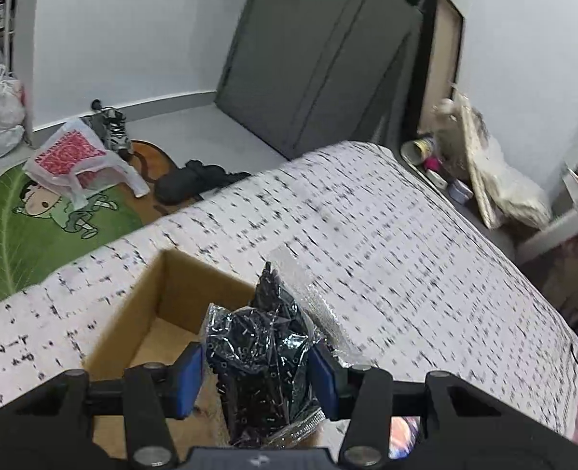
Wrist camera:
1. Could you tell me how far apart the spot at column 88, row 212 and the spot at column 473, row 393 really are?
Approx. 106.1 cm
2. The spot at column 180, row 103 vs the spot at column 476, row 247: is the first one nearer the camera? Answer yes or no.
No
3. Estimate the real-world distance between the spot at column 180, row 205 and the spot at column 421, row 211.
Approx. 72.8 cm
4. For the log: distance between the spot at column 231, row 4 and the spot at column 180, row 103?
Approx. 51.4 cm
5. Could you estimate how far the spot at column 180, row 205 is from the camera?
Approx. 108.2 cm
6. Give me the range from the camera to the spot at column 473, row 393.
Approx. 8.2 cm
